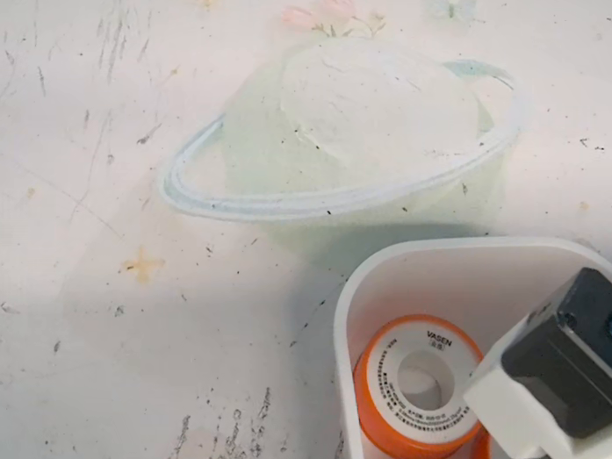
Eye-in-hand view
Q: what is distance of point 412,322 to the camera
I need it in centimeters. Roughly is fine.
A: approx. 32 cm
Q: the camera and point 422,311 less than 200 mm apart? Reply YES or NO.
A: NO
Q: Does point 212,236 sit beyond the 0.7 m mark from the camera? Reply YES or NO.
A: NO
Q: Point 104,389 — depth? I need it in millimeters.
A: approx. 315 mm
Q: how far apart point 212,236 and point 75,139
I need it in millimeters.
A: approx. 112 mm
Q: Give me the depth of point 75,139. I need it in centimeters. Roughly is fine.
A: approx. 39 cm
